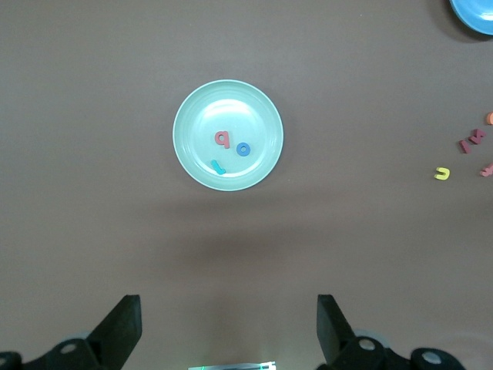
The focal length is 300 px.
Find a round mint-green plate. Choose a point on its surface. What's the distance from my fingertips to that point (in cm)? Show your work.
Where the fingertips would meet: pixel (230, 301), depth ~ 16.4 cm
Round mint-green plate: pixel (228, 136), depth ~ 55.4 cm
Ahead = object depth - fingertip depth = 55.4 - 16.4 = 39.0 cm
Right of the fingertips ~ -2.8 cm
Down from the fingertips ~ -15.8 cm
Straight-line distance = sqrt(ahead**2 + right**2 + down**2) = sqrt(39.0**2 + (-2.8)**2 + (-15.8)**2) = 42.2 cm
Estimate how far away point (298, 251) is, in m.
0.609
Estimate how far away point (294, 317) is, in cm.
63.9
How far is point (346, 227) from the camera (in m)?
0.603
